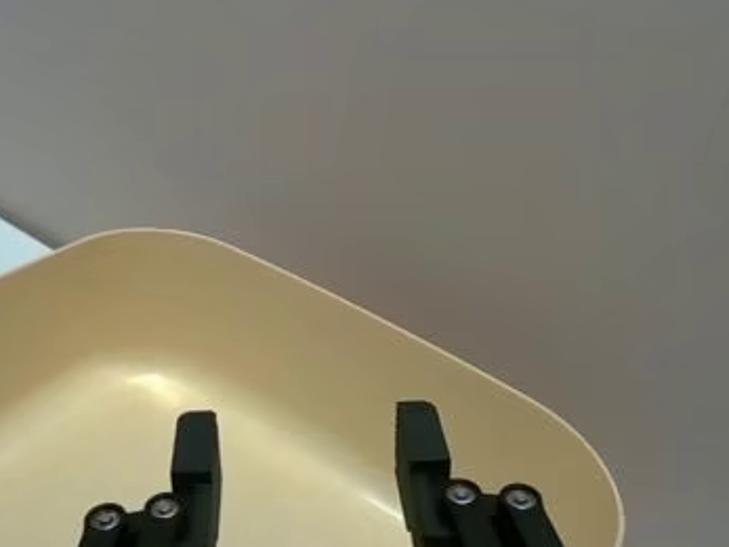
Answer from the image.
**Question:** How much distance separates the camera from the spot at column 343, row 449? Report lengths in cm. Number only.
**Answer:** 36.7

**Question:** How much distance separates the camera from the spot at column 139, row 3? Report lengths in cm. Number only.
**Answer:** 37.5

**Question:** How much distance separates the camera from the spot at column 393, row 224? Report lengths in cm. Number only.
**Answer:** 36.0

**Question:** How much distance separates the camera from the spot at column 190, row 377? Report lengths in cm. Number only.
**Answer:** 38.7

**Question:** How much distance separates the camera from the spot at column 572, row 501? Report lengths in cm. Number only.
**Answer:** 31.6

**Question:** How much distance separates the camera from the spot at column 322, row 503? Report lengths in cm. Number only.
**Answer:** 35.7

